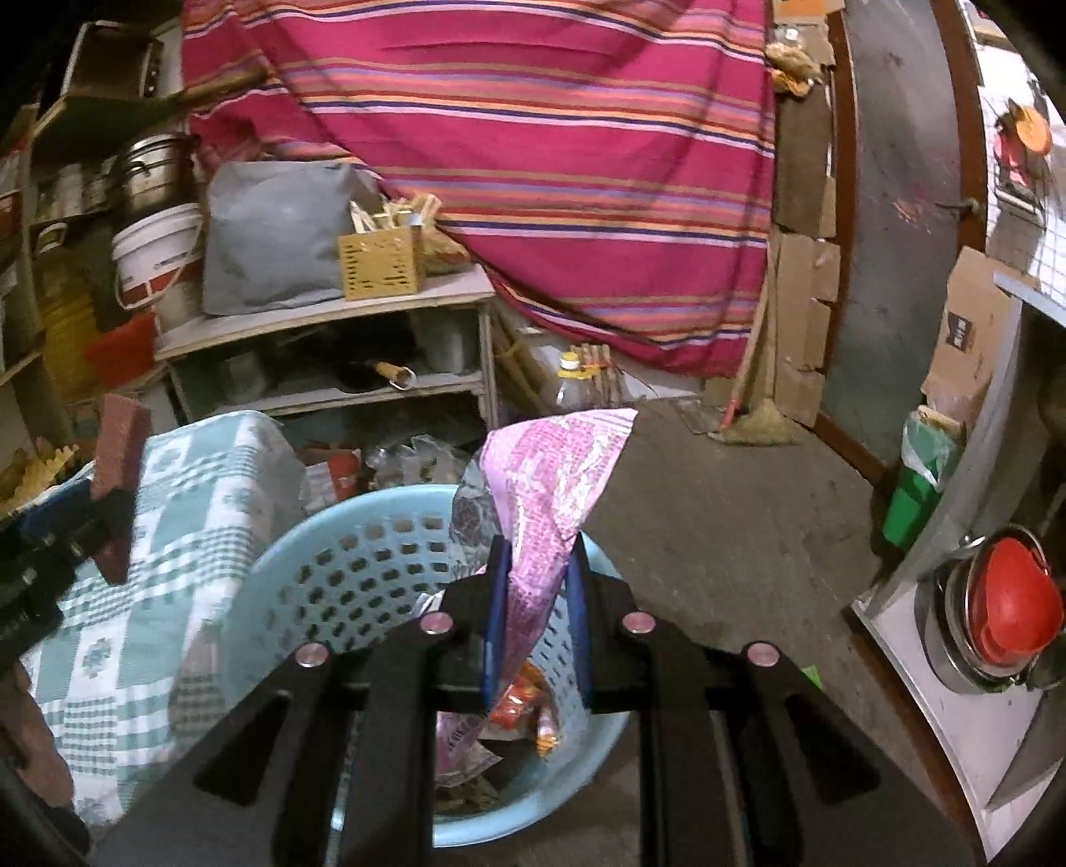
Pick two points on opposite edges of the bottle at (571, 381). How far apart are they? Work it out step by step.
Real size: about 12.6 cm
Edge pixels: (546, 384), (591, 380)
Size in pixels = sqrt((591 - 546)^2 + (384 - 380)^2) = 45 px
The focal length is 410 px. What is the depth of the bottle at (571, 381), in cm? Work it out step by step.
Distance = focal length * real size / size in pixels = 410 * 12.6 / 45 = 114.8 cm
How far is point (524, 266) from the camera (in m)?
1.039
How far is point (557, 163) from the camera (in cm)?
90.5
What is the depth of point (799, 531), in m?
0.934
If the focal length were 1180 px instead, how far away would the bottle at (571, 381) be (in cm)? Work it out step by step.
Distance = focal length * real size / size in pixels = 1180 * 12.6 / 45 = 330.4 cm
